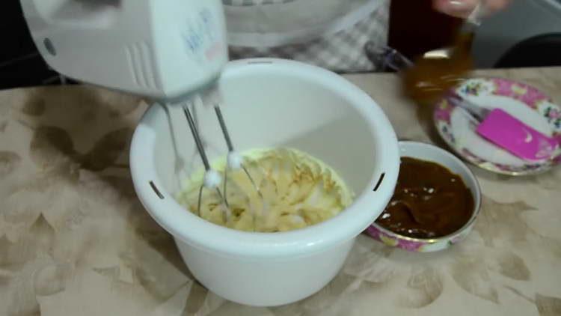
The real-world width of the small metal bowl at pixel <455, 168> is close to 106 mm.
